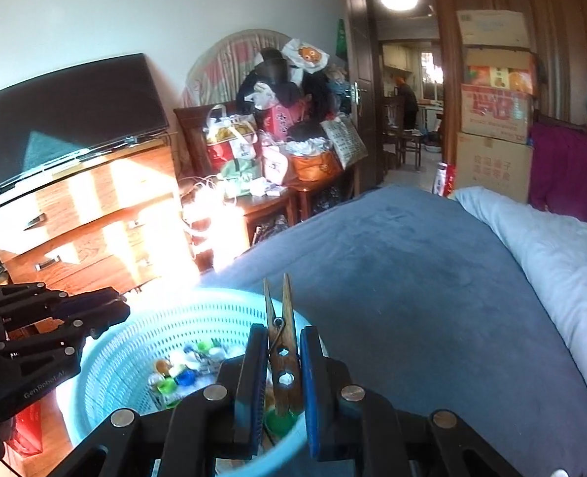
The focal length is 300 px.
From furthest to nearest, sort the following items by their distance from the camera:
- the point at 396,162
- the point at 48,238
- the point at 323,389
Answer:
the point at 396,162, the point at 48,238, the point at 323,389

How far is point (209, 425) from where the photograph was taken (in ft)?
0.21

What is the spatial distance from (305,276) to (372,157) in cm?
218.8

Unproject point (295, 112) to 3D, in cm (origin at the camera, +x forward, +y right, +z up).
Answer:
(170.5, 1.9, 75.2)

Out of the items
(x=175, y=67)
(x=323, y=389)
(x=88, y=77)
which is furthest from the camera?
(x=175, y=67)

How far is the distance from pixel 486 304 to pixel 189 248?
1.19 metres

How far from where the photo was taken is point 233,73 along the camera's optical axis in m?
1.63

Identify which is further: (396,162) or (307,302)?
(396,162)

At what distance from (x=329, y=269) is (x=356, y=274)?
0.220ft

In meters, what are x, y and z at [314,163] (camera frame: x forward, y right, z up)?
(1.708, 0.120, 0.429)

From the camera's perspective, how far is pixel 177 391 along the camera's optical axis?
0.38 metres

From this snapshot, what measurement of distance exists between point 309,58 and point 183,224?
4.372 ft

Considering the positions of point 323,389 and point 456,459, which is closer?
point 456,459

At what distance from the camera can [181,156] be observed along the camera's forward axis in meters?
1.50

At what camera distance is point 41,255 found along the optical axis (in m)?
0.81

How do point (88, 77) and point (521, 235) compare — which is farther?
point (88, 77)

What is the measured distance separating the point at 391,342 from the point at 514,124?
1390 mm

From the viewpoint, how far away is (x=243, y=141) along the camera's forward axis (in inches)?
59.85

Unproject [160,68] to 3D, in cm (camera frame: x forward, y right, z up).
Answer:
(131.9, -69.3, 91.8)

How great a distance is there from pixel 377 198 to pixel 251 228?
65.6cm

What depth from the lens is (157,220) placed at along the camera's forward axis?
45.90 inches

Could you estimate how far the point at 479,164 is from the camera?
1.32 m

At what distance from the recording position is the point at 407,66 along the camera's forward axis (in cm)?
451.9
